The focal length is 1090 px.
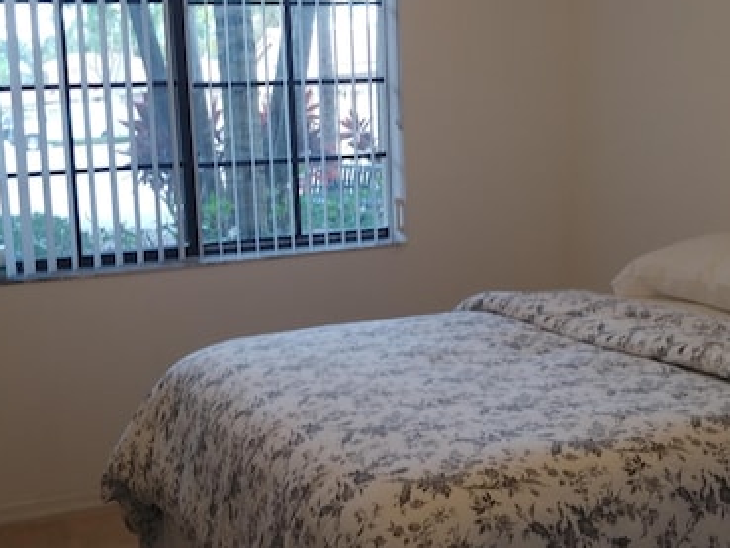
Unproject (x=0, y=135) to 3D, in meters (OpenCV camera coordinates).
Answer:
(-1.15, -0.44, 3.44)

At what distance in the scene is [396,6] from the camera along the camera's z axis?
391cm

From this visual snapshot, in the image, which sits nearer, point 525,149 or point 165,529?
point 165,529

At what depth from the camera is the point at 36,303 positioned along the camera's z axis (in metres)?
3.53

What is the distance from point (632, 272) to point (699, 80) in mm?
769

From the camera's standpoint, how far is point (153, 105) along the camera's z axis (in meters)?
3.62

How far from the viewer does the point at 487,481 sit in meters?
1.75

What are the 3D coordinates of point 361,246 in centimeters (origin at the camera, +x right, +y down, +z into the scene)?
(-1, -10, 399)

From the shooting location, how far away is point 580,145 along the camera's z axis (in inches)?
167

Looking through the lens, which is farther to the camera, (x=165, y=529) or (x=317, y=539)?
(x=165, y=529)

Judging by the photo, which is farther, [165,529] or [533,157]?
[533,157]

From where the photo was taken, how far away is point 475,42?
4.05m

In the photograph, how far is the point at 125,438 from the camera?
8.95 ft

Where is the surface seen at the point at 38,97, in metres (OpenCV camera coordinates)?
(-1.04, -0.56, 3.45)

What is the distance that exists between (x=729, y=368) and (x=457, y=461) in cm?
74

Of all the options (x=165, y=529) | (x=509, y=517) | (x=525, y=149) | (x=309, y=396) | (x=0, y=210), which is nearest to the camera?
(x=509, y=517)

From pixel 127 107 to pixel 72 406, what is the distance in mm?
1007

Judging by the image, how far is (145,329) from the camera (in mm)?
3688

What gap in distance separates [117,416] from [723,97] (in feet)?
7.43

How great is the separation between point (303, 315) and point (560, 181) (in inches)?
46.1

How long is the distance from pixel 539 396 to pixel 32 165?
6.64 feet

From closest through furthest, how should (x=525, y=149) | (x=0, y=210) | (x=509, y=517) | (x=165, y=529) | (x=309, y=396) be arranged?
(x=509, y=517) → (x=309, y=396) → (x=165, y=529) → (x=0, y=210) → (x=525, y=149)

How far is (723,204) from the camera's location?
3.59 meters
